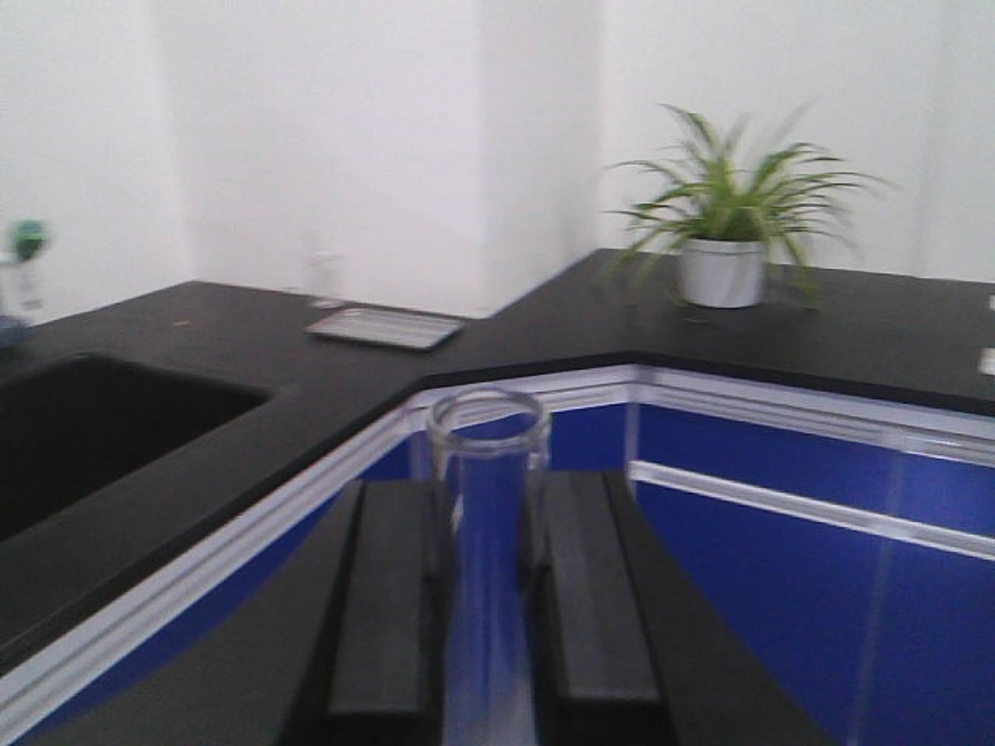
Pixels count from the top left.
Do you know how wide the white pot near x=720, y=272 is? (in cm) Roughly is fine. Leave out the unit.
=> 15
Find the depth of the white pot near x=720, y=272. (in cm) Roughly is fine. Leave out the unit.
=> 142
